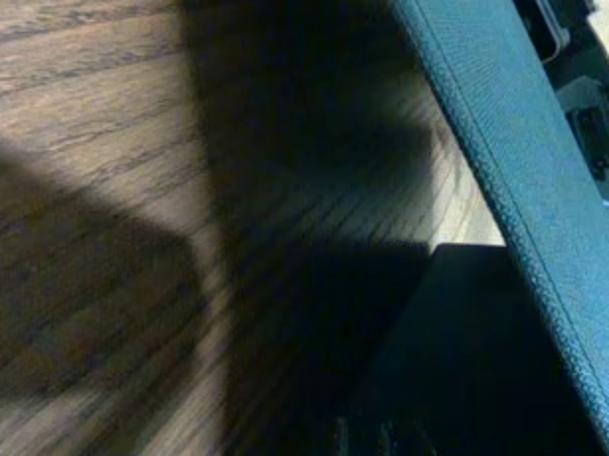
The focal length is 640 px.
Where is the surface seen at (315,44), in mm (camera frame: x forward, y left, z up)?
(144, -3, 41)

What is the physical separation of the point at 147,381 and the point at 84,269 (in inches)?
0.86

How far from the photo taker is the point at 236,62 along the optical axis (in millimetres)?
110

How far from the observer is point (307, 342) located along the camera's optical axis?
0.150 m

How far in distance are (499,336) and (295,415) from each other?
0.079m

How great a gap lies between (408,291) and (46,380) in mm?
186

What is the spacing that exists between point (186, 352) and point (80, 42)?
0.160 feet

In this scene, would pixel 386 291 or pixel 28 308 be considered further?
pixel 386 291

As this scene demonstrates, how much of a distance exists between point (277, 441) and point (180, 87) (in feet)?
0.258

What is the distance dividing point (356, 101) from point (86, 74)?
0.106 m

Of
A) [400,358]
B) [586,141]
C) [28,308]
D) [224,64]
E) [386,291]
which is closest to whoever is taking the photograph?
[28,308]

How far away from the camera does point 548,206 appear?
11.1 cm

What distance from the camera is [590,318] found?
104mm

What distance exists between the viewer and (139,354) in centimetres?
9.0

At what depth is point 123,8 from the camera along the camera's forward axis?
3.26 inches

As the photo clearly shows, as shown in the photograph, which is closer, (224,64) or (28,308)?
(28,308)

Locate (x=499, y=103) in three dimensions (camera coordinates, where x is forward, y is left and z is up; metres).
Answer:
(0.110, -0.034, 0.022)

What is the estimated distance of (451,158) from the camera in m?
0.331

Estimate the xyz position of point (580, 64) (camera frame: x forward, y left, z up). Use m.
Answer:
(0.305, -0.137, 0.081)

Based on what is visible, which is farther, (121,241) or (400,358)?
(400,358)

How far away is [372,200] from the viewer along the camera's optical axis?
0.642 ft

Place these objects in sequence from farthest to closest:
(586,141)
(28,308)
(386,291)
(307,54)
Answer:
(586,141) → (386,291) → (307,54) → (28,308)

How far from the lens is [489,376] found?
0.558 ft
